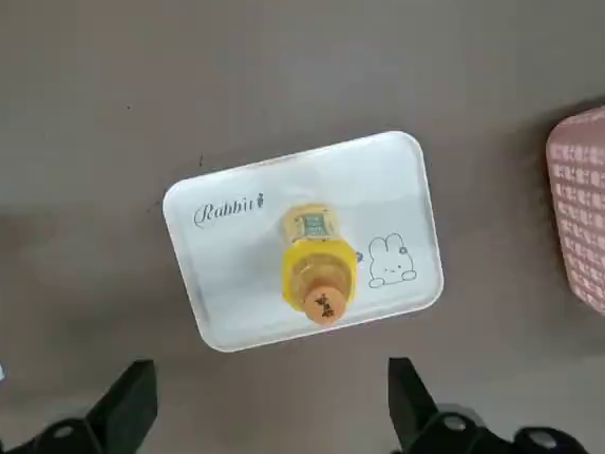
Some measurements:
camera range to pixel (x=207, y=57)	44.5 cm
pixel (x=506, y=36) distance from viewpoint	44.9 cm
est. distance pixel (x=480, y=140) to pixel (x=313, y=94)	20.2 cm
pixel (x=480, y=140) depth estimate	47.4 cm
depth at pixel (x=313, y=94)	45.7 cm
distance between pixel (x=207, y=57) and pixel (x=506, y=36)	33.2 cm
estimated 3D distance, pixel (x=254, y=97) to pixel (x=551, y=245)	40.1 cm
